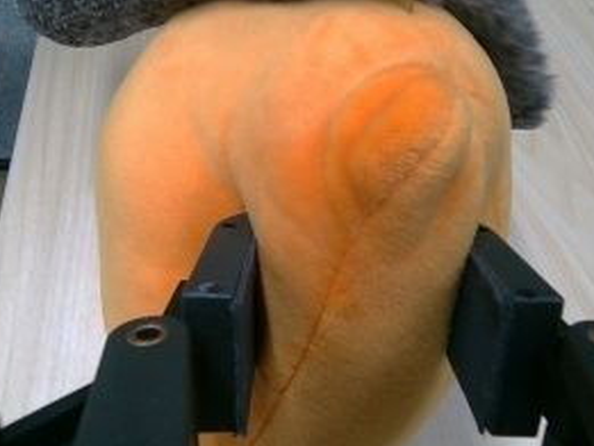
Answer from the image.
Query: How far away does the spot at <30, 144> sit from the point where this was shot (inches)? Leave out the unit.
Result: 8.3
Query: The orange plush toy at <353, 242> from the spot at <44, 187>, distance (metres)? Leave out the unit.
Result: 0.165
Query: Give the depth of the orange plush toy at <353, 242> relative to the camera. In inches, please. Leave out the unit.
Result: 3.1
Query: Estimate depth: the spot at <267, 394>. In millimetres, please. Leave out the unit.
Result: 87
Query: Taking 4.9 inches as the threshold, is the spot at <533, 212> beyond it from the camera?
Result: yes
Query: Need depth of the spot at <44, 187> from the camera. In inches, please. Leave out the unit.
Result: 7.9
